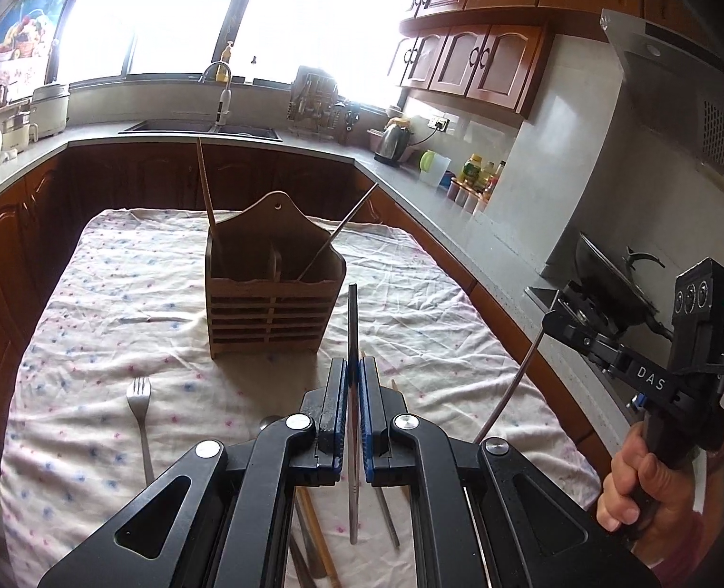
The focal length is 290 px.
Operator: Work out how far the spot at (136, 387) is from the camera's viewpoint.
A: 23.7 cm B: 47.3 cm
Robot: A
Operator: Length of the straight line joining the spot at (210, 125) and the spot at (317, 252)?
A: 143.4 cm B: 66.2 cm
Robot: A
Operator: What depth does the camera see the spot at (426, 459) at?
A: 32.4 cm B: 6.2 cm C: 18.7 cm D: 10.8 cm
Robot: B
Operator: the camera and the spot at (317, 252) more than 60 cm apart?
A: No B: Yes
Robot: A
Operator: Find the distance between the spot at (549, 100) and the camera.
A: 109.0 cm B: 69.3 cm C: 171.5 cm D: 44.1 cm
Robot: B
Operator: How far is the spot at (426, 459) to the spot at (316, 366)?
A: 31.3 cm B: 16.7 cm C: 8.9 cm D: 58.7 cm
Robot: A
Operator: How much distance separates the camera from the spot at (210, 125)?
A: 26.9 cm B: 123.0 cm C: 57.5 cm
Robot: B
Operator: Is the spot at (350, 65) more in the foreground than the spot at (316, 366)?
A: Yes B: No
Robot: B
